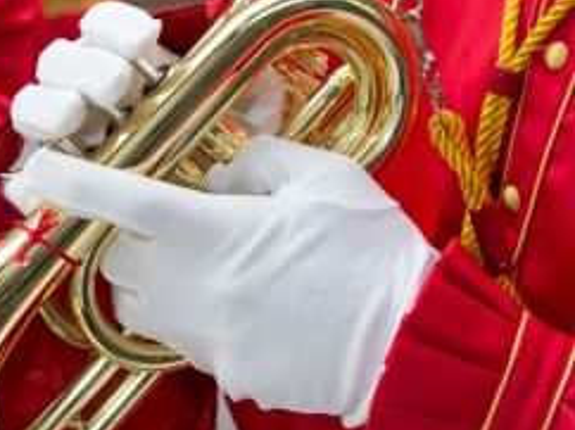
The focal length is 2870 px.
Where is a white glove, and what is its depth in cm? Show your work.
Location: (257, 272)
Edges: (24, 181), (400, 319)
Apparent span = √((400 - 24)² + (319 - 181)²) = 401 px
Actual span ≈ 18.0 cm
Depth = focal length × actual span / apparent span = 2870 × 18.0 / 401 = 128.8 cm
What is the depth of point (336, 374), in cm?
128.4
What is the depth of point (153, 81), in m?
1.317
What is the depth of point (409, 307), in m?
1.276
